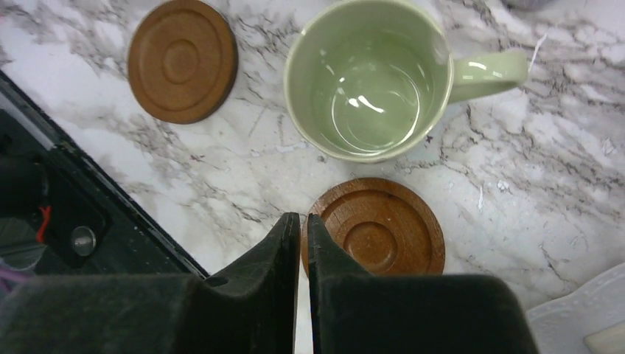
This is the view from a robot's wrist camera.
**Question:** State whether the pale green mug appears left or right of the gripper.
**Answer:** right

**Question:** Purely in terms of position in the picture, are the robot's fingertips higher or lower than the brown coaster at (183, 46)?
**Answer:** lower

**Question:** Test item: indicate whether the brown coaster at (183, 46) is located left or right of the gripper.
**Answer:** left

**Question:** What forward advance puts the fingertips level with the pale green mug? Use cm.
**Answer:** 12.7cm

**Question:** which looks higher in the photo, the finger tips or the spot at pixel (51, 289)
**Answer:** the finger tips

